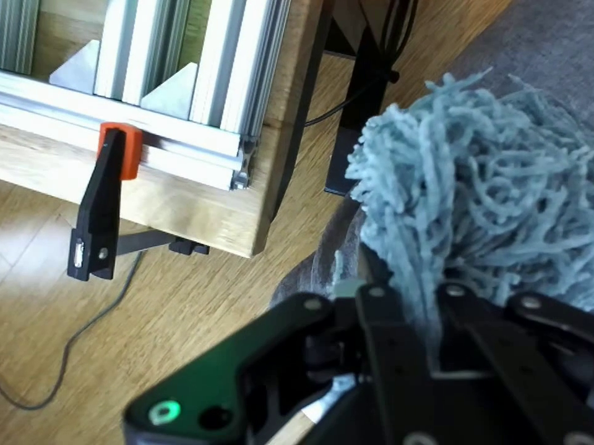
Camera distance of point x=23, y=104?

In camera coordinates, point x=23, y=104 has a depth of 342 mm.

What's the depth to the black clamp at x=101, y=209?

The black clamp at x=101, y=209 has a depth from the camera of 295 mm.

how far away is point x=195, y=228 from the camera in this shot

Point x=195, y=228 is at a depth of 352 mm.

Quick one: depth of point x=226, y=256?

The depth of point x=226, y=256 is 1185 mm.

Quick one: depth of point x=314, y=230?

The estimated depth of point x=314, y=230 from the camera is 1118 mm.

